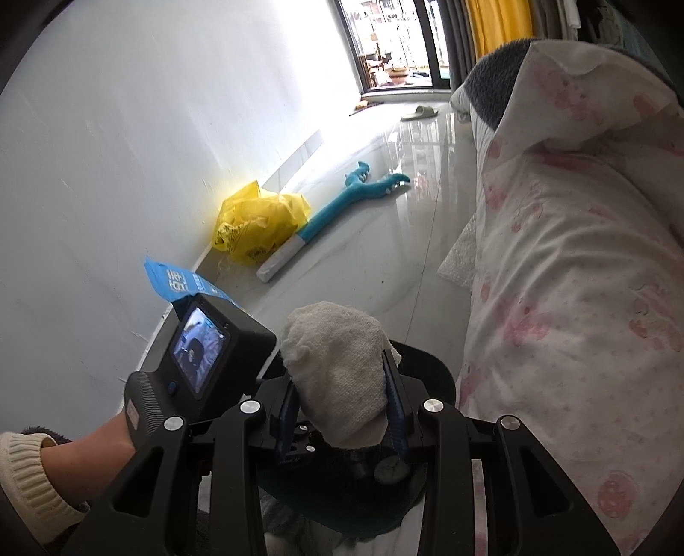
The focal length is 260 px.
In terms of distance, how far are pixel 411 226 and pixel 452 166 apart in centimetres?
41.5

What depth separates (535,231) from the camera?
169 millimetres

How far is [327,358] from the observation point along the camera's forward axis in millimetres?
104

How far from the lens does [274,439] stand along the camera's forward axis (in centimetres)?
6.6

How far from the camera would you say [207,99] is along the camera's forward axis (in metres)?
0.67

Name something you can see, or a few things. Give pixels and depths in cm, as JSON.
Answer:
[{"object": "dark bin", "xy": [432, 372], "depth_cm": 25.9}, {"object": "crumpled white tissue wad", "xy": [338, 377], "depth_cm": 10.0}]

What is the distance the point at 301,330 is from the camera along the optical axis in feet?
0.37

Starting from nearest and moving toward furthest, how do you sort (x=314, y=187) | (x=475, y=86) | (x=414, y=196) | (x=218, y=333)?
1. (x=218, y=333)
2. (x=475, y=86)
3. (x=414, y=196)
4. (x=314, y=187)

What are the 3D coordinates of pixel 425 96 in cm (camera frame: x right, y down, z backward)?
(62.0, -142.5, -149.2)

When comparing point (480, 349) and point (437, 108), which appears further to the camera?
point (437, 108)

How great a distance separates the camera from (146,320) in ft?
2.17

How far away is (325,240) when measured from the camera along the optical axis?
2.785ft

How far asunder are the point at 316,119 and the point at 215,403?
5.086 ft

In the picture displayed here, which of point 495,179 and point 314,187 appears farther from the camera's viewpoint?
point 314,187

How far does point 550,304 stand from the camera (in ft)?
0.43

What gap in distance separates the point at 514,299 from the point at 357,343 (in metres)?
0.14

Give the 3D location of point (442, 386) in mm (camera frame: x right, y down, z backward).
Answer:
(105, 103, -247)

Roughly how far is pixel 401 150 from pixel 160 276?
3.649ft
